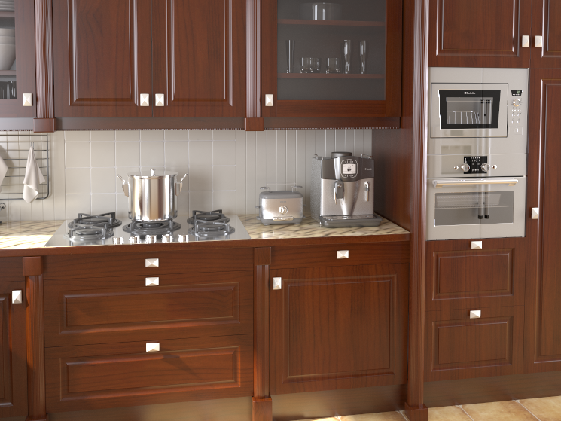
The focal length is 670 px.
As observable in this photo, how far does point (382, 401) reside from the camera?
3.05 m

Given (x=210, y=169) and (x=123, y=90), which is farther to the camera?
(x=210, y=169)

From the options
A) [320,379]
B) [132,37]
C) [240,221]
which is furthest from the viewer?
[240,221]

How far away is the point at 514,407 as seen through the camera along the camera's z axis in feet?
10.1

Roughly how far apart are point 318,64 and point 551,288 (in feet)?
4.87

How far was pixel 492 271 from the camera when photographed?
3.02 meters

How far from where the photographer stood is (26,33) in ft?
8.63

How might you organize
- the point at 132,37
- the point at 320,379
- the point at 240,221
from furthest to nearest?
the point at 240,221
the point at 320,379
the point at 132,37

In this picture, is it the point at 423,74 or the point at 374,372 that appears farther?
the point at 374,372

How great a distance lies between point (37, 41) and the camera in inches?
103

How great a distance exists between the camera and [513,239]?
3.01 metres

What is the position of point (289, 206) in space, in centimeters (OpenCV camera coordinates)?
(4, -2, 304)

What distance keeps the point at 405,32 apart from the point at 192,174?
4.06 feet

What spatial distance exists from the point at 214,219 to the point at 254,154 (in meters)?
0.41

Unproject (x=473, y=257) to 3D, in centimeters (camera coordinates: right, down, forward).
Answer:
(86, 21, 299)

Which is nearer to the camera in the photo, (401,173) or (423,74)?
(423,74)

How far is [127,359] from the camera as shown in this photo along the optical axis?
2.81m

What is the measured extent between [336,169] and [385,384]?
97 centimetres

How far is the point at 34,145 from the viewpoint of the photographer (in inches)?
124

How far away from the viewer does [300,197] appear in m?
3.06

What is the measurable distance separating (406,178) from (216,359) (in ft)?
3.68

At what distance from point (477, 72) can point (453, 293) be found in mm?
987

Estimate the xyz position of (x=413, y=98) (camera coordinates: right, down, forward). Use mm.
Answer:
(564, -473, 2769)
